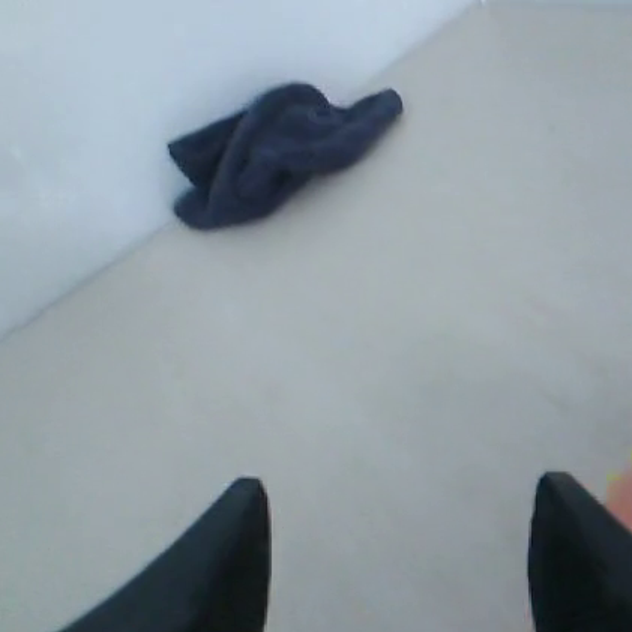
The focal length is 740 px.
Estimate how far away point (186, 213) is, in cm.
62.9
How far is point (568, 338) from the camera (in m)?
0.377
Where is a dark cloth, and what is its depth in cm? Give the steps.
Position in the image: (246, 161)
Opposite edges: (179, 200), (389, 90)
Apparent size = sqrt((389 - 179)^2 + (200 - 90)^2) = 237 px
Physical size ≈ 20.7 cm
Depth = focal length * physical size / apparent size = 740 * 20.7 / 237 = 64.6 cm
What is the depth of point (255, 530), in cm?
11.2
